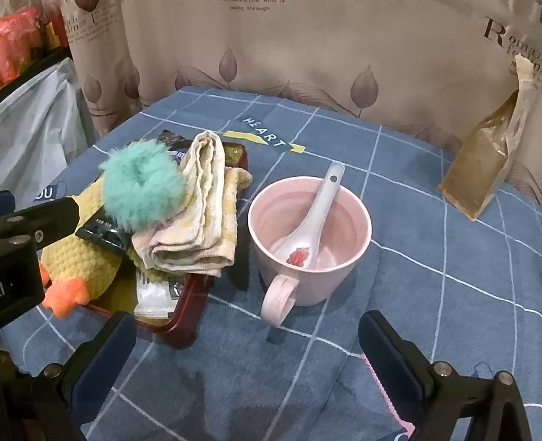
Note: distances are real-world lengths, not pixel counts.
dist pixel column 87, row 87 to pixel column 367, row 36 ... 0.73 meters.
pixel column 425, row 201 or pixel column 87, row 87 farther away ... Pixel column 87, row 87.
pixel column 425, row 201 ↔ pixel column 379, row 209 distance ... 0.09 meters.
